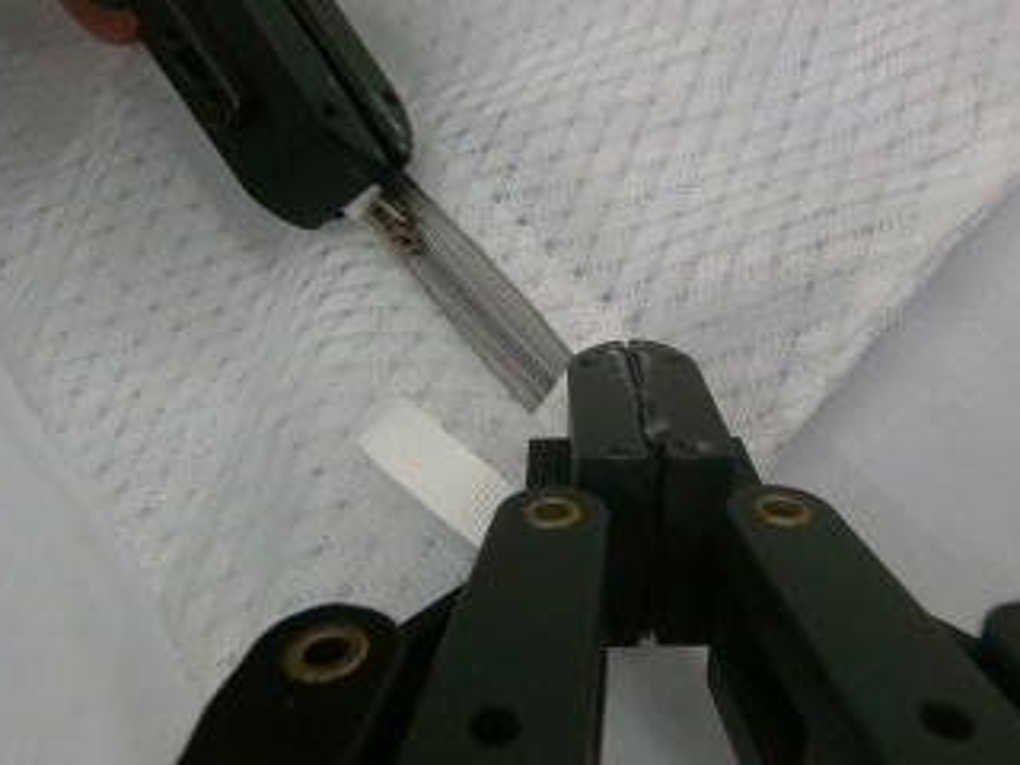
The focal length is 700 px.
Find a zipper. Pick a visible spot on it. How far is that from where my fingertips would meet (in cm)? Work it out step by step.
Where the fingertips would meet: at (640, 422), depth ≈ 11.2 cm
Zipper: at (486, 307), depth ≈ 12.6 cm
Forward = object depth - fingertip depth = 12.6 - 11.2 = 1.4 cm
Right of the fingertips ≈ -2.7 cm
Down from the fingertips ≈ -2.0 cm
Straight-line distance = √(forward² + right² + down²) = √(1.4² + (-2.7)² + (-2.0)²) = 3.6 cm
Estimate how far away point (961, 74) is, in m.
0.135
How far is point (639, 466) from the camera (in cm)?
7.4
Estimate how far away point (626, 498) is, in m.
0.075
